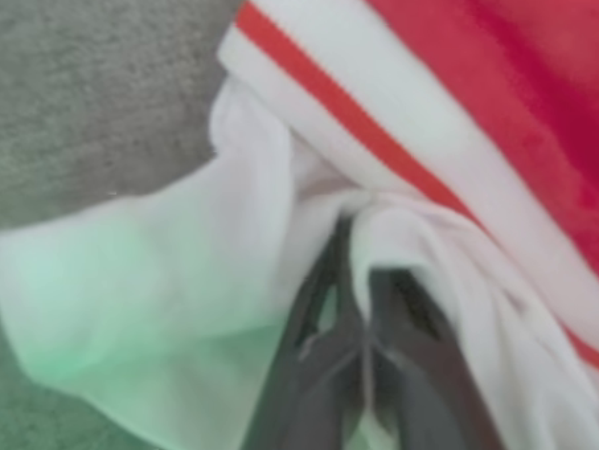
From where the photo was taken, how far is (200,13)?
91 mm

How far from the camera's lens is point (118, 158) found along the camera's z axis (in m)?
0.09

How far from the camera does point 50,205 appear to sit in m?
0.09

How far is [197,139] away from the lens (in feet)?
0.31

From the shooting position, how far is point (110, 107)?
0.09 m

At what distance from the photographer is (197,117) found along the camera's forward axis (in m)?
0.09

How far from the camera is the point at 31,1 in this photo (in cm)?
8.7

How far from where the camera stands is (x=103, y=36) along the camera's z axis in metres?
0.09
